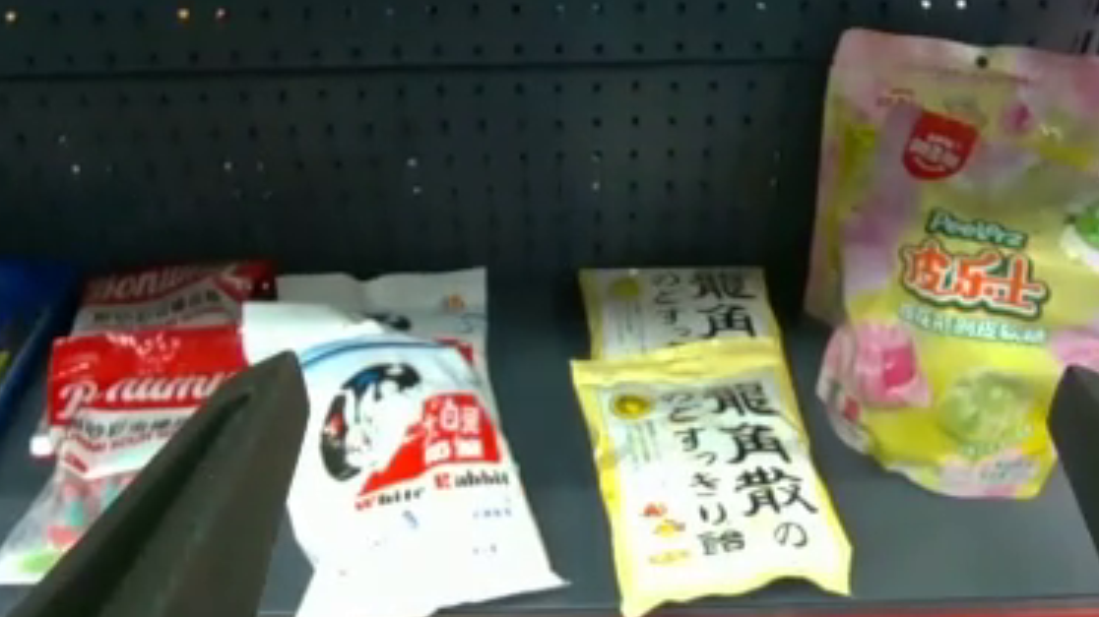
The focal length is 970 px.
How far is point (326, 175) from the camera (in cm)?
62.7
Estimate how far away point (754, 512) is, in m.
0.524
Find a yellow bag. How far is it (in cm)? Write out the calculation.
Position in the image: (722, 518)
Edges: (605, 500), (810, 457)
Size in pixels = √((810 - 605)² + (500 - 457)²) = 209 px
Physical size ≈ 12.1 cm
Depth = focal length × physical size / size in pixels = 970 × 12.1 / 209 = 56.2 cm
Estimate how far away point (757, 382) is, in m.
0.596
